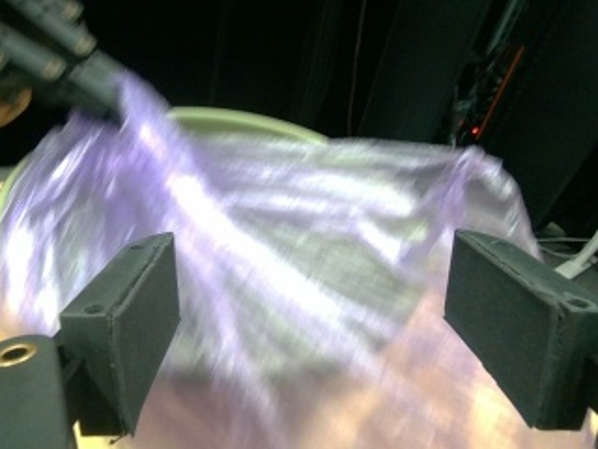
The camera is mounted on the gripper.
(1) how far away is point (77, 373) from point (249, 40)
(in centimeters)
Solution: Roughly 155.3 centimeters in a straight line.
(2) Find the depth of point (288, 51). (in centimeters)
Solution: Estimated at 154.6 centimeters.
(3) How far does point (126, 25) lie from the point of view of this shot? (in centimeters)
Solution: Roughly 121.0 centimeters from the viewpoint.
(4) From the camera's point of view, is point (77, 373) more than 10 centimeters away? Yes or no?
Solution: No
